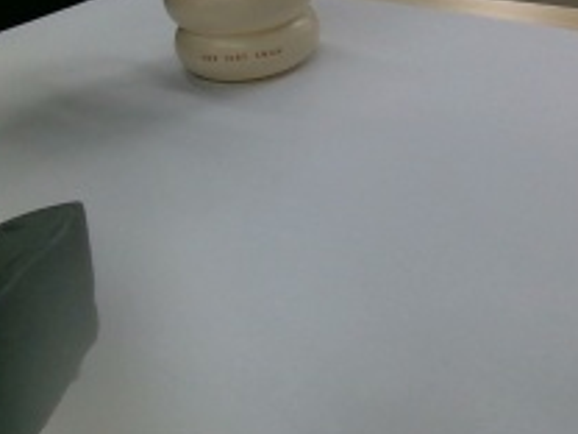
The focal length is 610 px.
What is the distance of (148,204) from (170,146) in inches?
2.20

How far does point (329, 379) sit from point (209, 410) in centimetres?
4.0

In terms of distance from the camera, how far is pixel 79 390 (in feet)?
0.71

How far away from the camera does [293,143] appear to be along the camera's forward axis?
1.089 ft

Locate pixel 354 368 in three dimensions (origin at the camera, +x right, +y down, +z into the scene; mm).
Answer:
(22, 51, 205)

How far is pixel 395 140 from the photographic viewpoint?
31.8 centimetres

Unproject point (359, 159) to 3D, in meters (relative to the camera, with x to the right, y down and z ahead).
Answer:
(0.037, -0.029, 0.308)

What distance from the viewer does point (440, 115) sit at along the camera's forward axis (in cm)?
33.3

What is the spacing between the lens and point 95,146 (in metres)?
0.36

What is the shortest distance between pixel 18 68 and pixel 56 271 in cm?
47.2

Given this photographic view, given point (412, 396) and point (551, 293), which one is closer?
point (412, 396)

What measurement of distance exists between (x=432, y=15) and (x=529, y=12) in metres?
0.10

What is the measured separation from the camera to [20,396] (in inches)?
2.85

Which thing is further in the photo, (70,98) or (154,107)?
(70,98)

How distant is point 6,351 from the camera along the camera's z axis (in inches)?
2.74

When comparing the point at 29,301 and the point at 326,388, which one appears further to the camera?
the point at 326,388

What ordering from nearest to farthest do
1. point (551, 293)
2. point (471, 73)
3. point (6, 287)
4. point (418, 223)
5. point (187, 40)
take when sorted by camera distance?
point (6, 287) → point (551, 293) → point (418, 223) → point (471, 73) → point (187, 40)

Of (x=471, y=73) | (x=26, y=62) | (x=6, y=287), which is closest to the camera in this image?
(x=6, y=287)

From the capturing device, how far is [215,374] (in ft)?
0.70

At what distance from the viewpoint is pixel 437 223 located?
0.26 meters

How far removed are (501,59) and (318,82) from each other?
0.395ft

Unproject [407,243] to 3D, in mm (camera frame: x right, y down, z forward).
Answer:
(50, 11, 250)

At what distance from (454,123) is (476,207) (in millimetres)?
76
